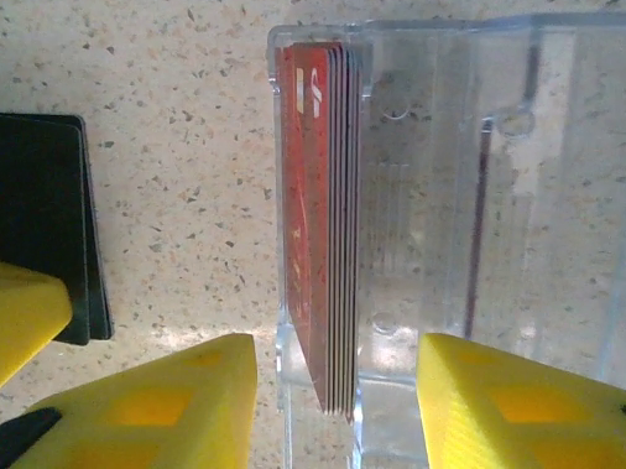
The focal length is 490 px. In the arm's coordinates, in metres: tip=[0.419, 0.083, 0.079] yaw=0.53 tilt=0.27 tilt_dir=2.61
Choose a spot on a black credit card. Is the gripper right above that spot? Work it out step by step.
Black credit card: at (17, 203)
Going straight down, the gripper lands at: (344, 316)
Error right in the picture: about -0.123 m
Error up in the picture: about 0.008 m
Picture right, in the arm's axes = (cos(yaw), sin(yaw)) = (cos(0.53), sin(0.53)) = (0.863, 0.506)
Picture up, in the arm's axes = (-sin(yaw), cos(yaw)) = (-0.506, 0.863)
Move = error right * picture right + error up * picture up = -0.123 * (0.863, 0.506) + 0.008 * (-0.506, 0.863) = (-0.110, -0.055) m
New position = tip + move = (0.419, 0.083) + (-0.110, -0.055) = (0.309, 0.028) m
Length of the move = sqrt((-0.110)^2 + (-0.055)^2) = 0.123 m
Lined up (within 0.02 m)? 0.123 >= 0.02, so no
